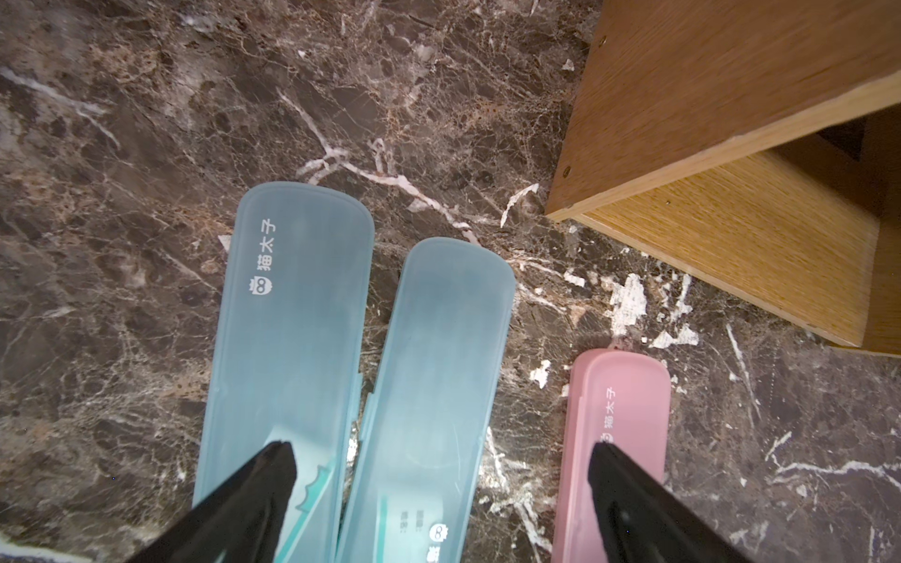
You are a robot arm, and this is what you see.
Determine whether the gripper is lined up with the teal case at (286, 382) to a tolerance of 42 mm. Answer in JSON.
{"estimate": false}

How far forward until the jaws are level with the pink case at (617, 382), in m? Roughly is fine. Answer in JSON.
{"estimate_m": 0.10}

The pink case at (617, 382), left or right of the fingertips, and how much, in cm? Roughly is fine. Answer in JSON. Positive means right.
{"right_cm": 12}

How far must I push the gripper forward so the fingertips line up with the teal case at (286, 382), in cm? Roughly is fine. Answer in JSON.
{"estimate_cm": 7}

